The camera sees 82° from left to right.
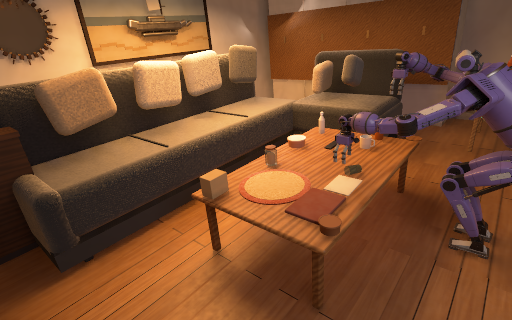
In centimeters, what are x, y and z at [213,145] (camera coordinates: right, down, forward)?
(-39.2, -13.4, 271.9)

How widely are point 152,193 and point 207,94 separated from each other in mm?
1592

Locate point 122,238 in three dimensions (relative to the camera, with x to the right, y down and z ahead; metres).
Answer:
(-0.987, 0.581, 2.178)

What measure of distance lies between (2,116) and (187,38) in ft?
8.56

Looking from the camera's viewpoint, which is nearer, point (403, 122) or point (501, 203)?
point (403, 122)

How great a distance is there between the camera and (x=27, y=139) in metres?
2.25

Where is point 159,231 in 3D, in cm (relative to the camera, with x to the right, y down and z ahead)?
(-75.8, 56.1, 231.3)

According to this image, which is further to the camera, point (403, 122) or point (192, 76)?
point (192, 76)

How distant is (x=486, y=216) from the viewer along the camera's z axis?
84.97 inches

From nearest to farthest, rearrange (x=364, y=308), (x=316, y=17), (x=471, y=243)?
(x=364, y=308)
(x=471, y=243)
(x=316, y=17)

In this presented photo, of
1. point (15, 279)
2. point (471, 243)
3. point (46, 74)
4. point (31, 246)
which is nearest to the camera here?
point (471, 243)

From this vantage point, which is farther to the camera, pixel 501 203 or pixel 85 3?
pixel 85 3

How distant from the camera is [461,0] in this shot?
338.5cm

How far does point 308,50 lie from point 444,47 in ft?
6.32

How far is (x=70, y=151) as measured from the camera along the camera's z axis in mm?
2496

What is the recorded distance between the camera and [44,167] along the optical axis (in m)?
2.27

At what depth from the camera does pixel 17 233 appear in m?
2.12

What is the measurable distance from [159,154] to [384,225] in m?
1.80

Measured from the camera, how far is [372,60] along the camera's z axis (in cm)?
355.3

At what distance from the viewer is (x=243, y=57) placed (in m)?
3.44

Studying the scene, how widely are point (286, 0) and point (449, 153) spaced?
3.42m

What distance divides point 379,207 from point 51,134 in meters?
2.70

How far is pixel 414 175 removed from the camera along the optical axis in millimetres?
2814
